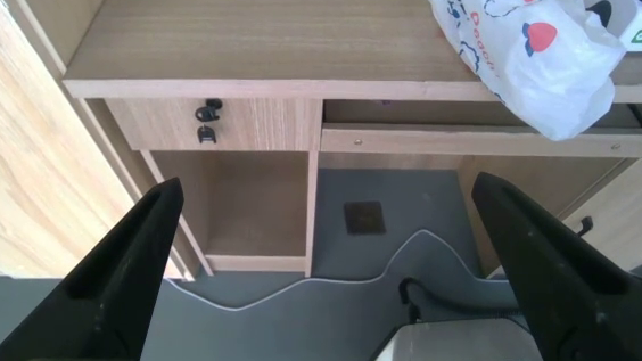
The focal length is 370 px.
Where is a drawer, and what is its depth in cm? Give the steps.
Pixel: (264, 124)
Endpoints: (120, 125), (320, 125)
Size in pixels = 320 − 120 = 200 px
Physical size ≈ 28.2 cm
Depth = focal length × physical size / size in pixels = 370 × 28.2 / 200 = 52.2 cm
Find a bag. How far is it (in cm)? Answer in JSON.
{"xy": [540, 50], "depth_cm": 34.7}
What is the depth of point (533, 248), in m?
0.098
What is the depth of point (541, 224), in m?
0.103
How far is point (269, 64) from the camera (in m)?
0.456
